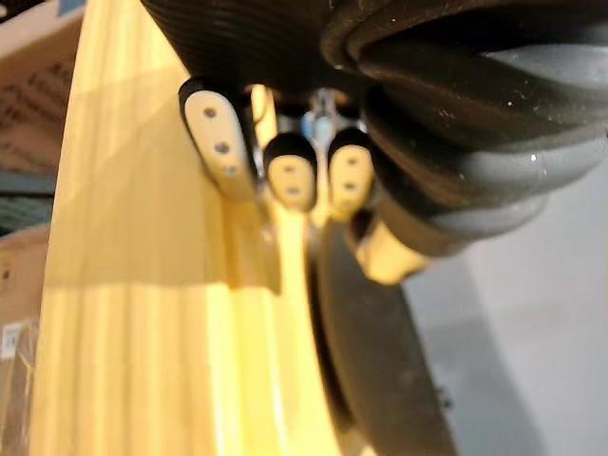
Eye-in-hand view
**The point at <273, 381> is how far from the camera in cm?**
8.0

**The point at <300, 371> is how far from the camera in cm?**
9.6

**The point at <419, 198> is how far from the camera in cm?**
5.9

**The point at <232, 47> is how far from the camera in cm?**
6.3

**The point at <124, 436> is how far from the camera in cm?**
9.3

**The point at <296, 191> is how far from the camera in cm?**
9.2

**How far back from the lens is the point at <268, 113> in cm?**
10.9

